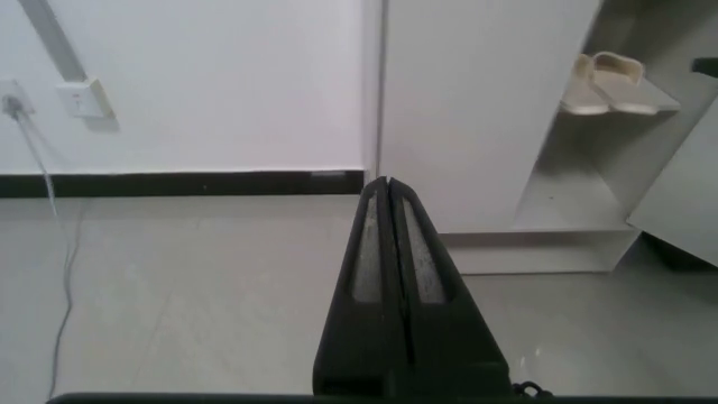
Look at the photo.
Comparing pixel (634,30) and pixel (463,144), the more distant object is pixel (634,30).
Comparing pixel (595,25) and pixel (24,113), the more distant object is pixel (24,113).
Comparing pixel (465,121) and pixel (209,314), the more distant object is pixel (209,314).
